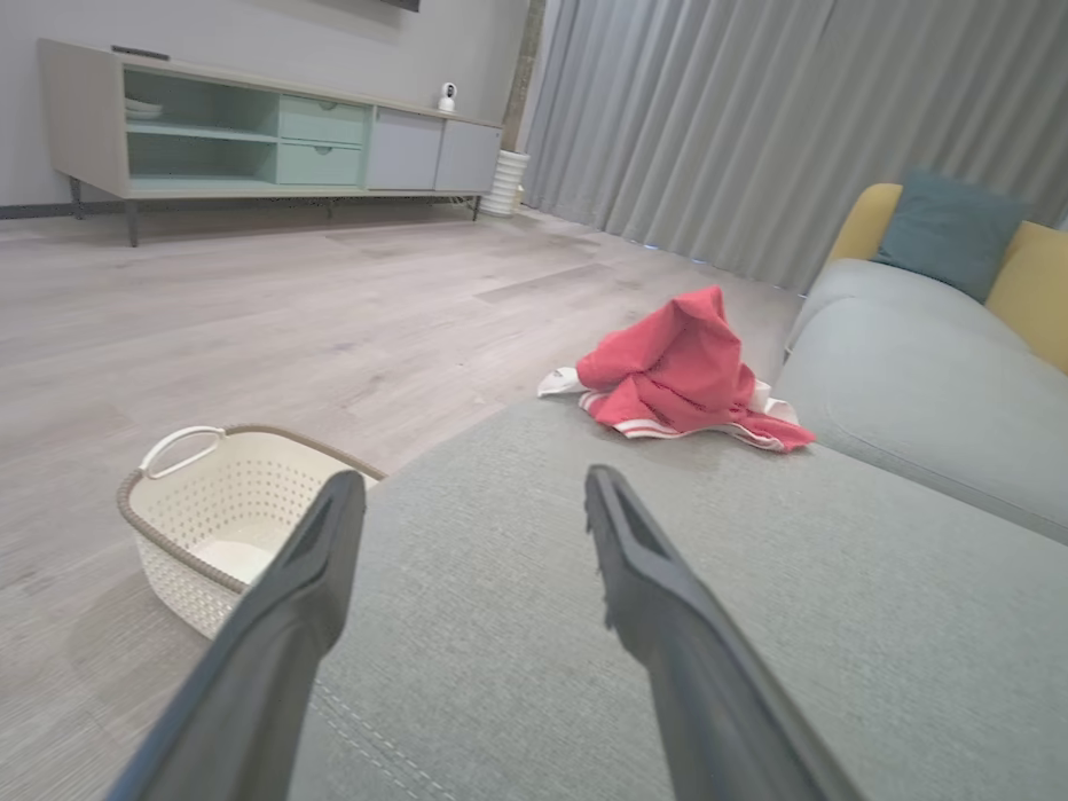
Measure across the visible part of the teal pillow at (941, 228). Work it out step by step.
True span ≈ 43.9 cm
Opposite edges: (894, 209), (1004, 253)
Span in the image = sqrt((1004 - 894)^2 + (253 - 209)^2) = 118 px
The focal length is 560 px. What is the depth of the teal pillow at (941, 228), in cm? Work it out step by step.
Distance from the camera = focal length * true span / span in the image = 560 * 43.9 / 118 = 208.3 cm
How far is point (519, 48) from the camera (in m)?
3.255
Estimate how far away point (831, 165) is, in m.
3.073
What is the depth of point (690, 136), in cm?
338.3
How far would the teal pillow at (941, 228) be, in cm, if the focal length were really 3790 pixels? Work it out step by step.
Distance from the camera = focal length * true span / span in the image = 3790 * 43.9 / 118 = 1410.0 cm
